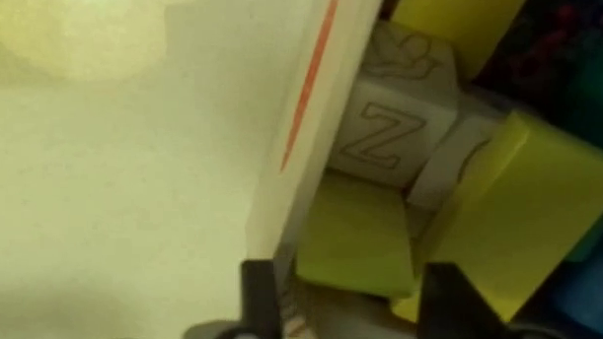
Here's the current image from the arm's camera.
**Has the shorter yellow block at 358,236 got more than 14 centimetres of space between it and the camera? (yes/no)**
yes

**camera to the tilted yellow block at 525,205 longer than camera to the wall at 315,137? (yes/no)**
yes

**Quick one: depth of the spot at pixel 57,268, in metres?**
0.237 metres

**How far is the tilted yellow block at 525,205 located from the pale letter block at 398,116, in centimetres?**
3.7 centimetres

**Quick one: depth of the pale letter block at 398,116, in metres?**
0.179 metres

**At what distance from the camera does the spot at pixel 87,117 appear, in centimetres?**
21.7 centimetres

